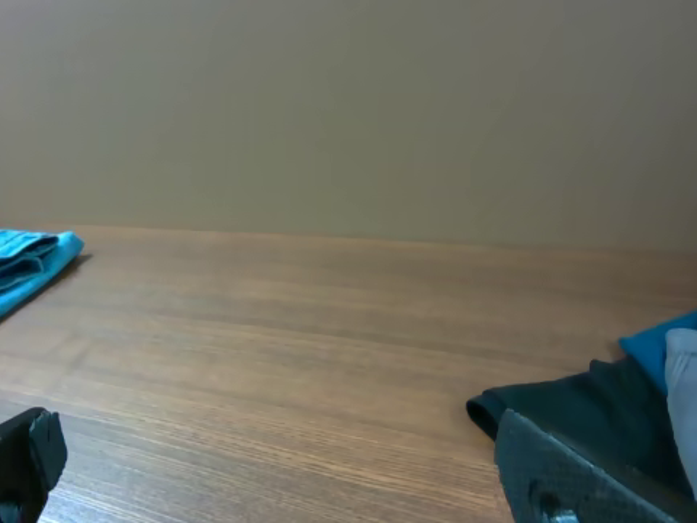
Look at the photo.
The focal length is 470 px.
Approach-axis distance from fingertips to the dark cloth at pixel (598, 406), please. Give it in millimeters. 183
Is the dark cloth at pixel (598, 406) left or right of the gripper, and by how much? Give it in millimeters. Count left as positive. -220
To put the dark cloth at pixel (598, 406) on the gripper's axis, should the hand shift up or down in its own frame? down
